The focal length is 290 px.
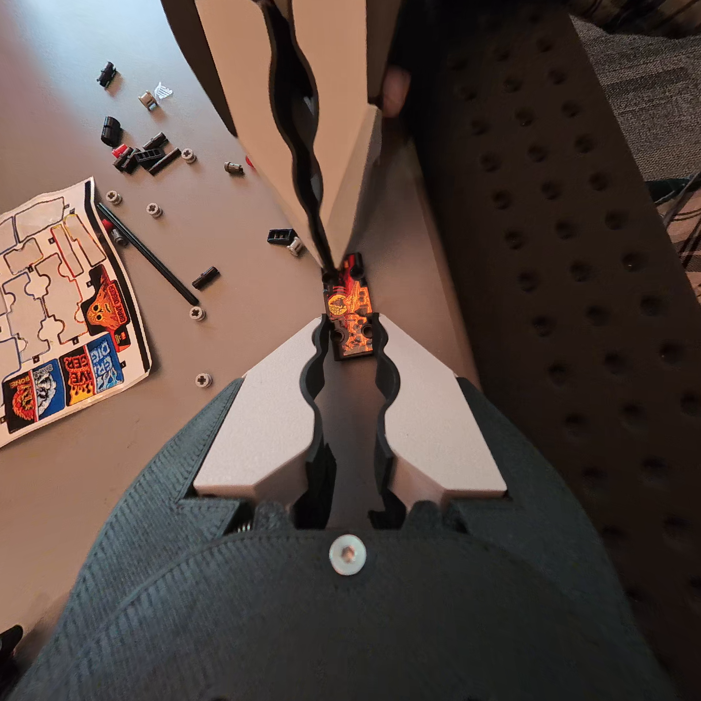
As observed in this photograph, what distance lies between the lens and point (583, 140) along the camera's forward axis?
0.147 m

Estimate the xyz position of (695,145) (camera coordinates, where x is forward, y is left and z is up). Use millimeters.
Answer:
(899, -1054, 627)

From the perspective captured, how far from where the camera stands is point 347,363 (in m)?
0.156

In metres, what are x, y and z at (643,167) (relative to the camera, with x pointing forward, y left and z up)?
(0.898, -0.895, 0.558)

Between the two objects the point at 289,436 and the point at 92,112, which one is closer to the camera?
the point at 289,436

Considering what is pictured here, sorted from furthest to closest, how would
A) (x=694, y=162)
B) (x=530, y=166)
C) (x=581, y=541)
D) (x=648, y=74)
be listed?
1. (x=648, y=74)
2. (x=694, y=162)
3. (x=530, y=166)
4. (x=581, y=541)

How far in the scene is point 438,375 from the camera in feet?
0.312

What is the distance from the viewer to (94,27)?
215 mm

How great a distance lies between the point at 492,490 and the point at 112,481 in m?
0.186

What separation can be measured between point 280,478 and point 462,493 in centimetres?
4.0

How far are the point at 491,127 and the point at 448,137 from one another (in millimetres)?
22

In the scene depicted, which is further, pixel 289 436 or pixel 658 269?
pixel 658 269

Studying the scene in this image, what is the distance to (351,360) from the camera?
15.6 cm

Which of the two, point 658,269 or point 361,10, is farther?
point 658,269

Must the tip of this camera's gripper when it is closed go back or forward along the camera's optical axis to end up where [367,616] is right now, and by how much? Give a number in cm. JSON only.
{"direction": "back", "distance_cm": 10.9}

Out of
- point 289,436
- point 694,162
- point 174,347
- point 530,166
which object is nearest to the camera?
point 289,436

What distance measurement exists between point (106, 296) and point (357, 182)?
0.528ft

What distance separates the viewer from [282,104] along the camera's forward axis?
11.7 cm

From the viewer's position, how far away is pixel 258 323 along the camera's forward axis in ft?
0.539

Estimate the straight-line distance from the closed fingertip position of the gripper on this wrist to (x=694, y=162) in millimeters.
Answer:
1392

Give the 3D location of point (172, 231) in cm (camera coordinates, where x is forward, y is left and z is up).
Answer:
(17.9, 10.9, 7.3)

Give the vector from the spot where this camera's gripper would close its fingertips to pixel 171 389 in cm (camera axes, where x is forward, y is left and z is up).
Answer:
(1.0, 9.9, -3.7)

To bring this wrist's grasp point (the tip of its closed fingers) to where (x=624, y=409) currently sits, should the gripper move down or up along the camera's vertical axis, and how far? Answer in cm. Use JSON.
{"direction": "down", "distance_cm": 4.0}

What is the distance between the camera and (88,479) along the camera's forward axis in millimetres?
156

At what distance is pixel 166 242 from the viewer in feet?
0.586

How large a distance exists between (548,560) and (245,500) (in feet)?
0.191

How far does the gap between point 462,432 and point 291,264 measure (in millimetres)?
133
